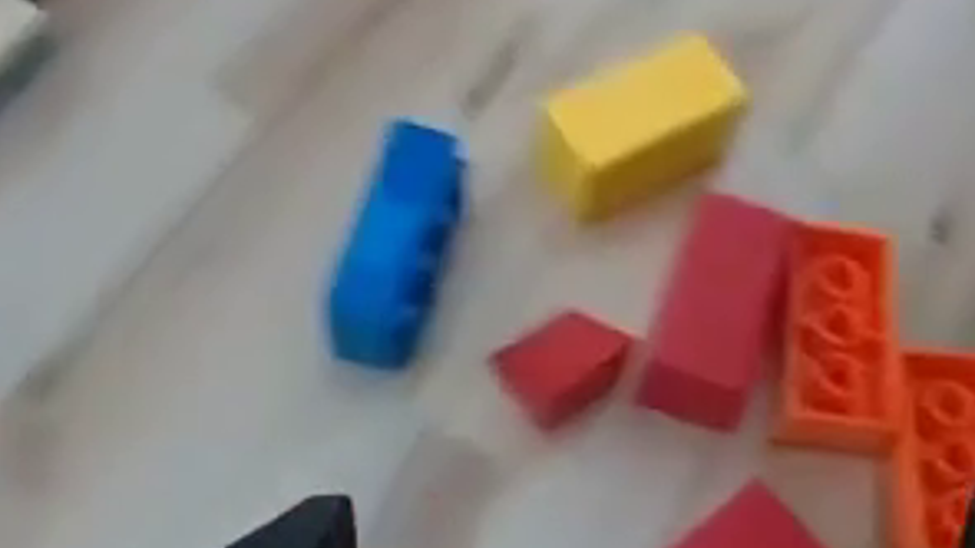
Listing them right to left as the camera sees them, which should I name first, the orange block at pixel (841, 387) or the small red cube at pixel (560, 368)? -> The orange block.
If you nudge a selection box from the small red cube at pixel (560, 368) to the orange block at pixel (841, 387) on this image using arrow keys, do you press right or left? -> Right.
